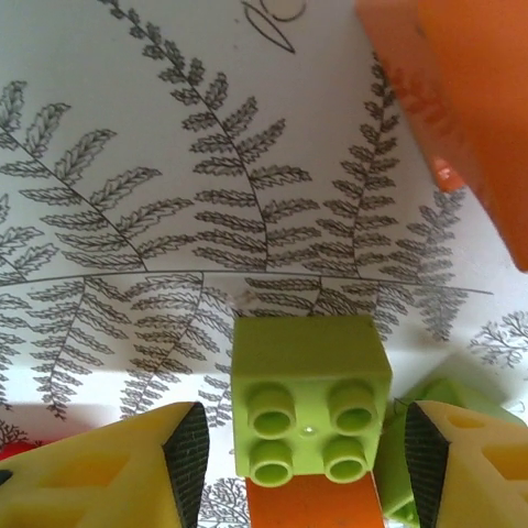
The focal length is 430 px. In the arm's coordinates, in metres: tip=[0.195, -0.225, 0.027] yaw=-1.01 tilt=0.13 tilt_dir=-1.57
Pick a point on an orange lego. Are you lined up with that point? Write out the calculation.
Orange lego: at (310, 501)
Where the gripper would land: (306, 421)
Error right in the image ≈ 0.000 m
Error up in the image ≈ -0.026 m
Image right, in the arm's axes = (cos(yaw), sin(yaw)) = (cos(-1.01), sin(-1.01)) = (0.532, -0.847)
Image up, in the arm's axes = (-sin(yaw), cos(yaw)) = (0.847, 0.532)
Move = error right · image right + error up · image up = 0.000 · (0.532, -0.847) + (-0.026) · (0.847, 0.532) = (-0.022, -0.014) m
New position = tip + move = (0.195, -0.225) + (-0.022, -0.014) = (0.173, -0.239) m
Distance to move = √((-0.022)² + (-0.014)²) = 0.026 m
Lined up (within 0.02 m)? 0.026 ≥ 0.02, so no
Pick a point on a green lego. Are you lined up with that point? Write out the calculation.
Green lego: at (310, 376)
Where the gripper would land: (306, 421)
Error right in the image ≈ 0.000 m
Error up in the image ≈ 0.017 m
Image right, in the arm's axes = (cos(yaw), sin(yaw)) = (cos(-1.01), sin(-1.01)) = (0.532, -0.847)
Image up, in the arm's axes = (-sin(yaw), cos(yaw)) = (0.847, 0.532)
Move = error right · image right + error up · image up = 0.000 · (0.532, -0.847) + 0.017 · (0.847, 0.532) = (0.014, 0.009) m
New position = tip + move = (0.195, -0.225) + (0.014, 0.009) = (0.209, -0.216) m
Distance to move = √(0.014² + 0.009²) = 0.017 m
Lined up (within 0.02 m)? 0.017 < 0.02, so yes
